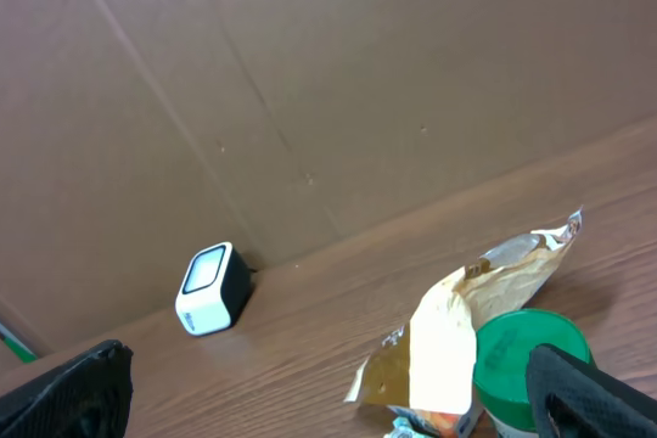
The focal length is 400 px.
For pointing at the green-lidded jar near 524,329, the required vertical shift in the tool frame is down.
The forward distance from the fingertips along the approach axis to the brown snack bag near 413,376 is 0.109 m.
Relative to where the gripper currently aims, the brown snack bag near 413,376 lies 0.045 m right and 0.119 m down.
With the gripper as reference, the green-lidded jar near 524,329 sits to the right.
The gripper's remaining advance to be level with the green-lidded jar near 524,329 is 0.111 m.
